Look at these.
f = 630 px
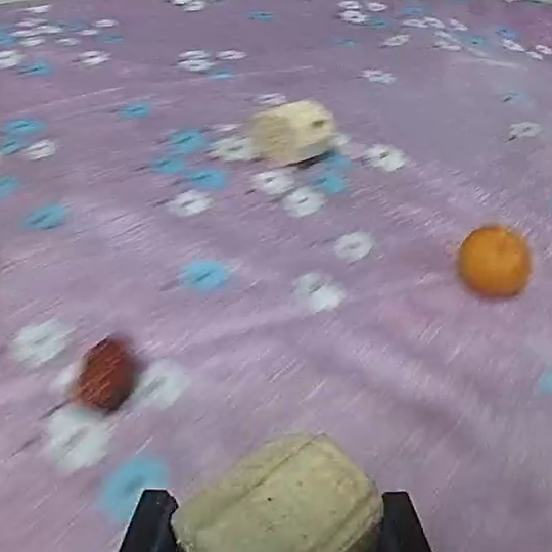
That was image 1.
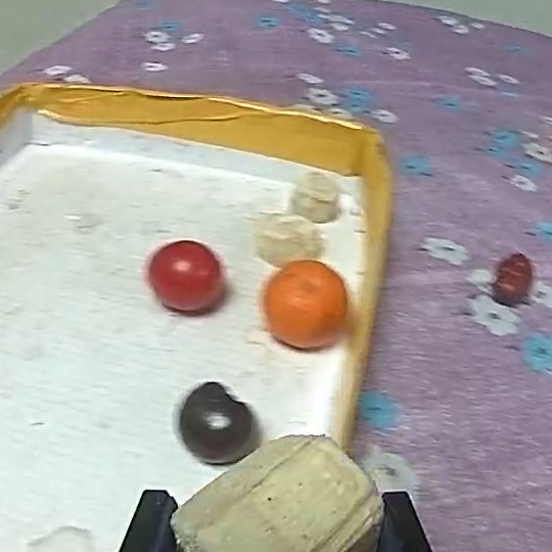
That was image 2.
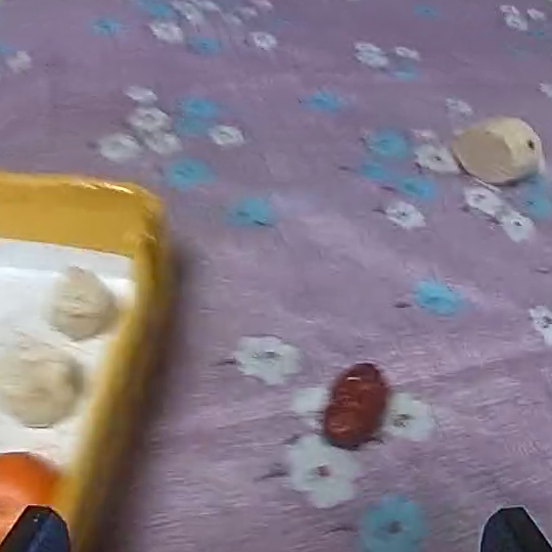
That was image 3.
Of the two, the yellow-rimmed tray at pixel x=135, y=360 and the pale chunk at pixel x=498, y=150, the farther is the pale chunk.
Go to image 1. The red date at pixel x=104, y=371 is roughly 2.1 cm across.
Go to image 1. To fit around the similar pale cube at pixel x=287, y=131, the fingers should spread 4.5 cm.
